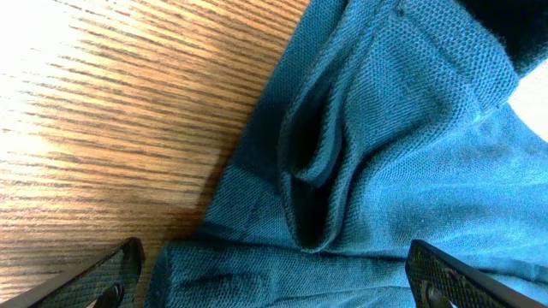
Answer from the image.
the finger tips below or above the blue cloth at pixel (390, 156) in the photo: below
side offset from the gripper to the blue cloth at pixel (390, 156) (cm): right 4
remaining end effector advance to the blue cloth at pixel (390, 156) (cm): 2
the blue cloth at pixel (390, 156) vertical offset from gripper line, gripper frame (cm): up 3
